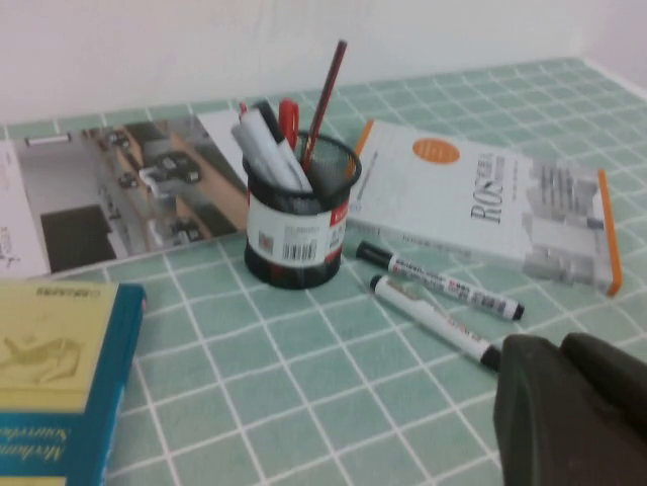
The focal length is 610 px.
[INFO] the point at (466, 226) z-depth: 58 cm.
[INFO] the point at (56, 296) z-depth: 44 cm.
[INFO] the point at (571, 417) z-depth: 8 cm.
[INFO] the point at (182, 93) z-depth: 73 cm.
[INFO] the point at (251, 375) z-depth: 44 cm.
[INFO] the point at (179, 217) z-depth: 57 cm.
